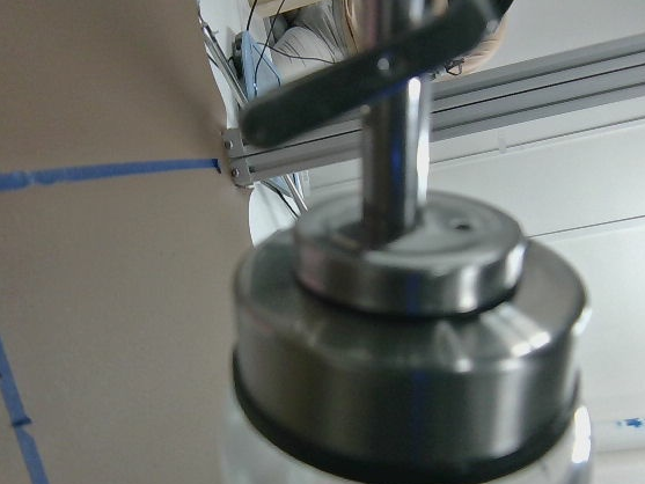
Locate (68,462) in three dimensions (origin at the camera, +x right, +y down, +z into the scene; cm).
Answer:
(-15.0, 13.1, 31.8)

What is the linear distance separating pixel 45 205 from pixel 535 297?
0.294m

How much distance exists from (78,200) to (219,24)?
0.749m

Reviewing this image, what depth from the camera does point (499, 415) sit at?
6.45 inches

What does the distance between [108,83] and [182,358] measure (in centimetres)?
23.5

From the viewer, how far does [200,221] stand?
548 millimetres

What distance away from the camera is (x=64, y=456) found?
1.036ft

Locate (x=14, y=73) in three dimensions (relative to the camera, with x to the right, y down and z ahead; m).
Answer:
(-0.192, -0.105, 0.338)

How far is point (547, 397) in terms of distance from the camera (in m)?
0.192

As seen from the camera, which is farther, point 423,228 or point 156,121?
point 156,121

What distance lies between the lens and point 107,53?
442 millimetres

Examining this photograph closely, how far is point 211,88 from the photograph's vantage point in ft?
2.102

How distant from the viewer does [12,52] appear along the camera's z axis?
0.339m

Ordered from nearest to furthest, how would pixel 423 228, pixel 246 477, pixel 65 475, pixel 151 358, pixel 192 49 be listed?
pixel 423 228 → pixel 246 477 → pixel 65 475 → pixel 151 358 → pixel 192 49

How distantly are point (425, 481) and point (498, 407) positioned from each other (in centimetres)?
3.1

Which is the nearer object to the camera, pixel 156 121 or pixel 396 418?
pixel 396 418

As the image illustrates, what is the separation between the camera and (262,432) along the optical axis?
178mm

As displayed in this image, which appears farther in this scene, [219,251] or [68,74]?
[219,251]

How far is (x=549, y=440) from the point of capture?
0.207 meters

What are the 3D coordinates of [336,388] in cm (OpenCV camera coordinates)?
(0.4, 4.2, 15.5)

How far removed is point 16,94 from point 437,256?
11.78 inches

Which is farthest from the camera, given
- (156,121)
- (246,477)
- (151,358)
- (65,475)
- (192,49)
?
(192,49)

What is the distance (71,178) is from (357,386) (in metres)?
0.296
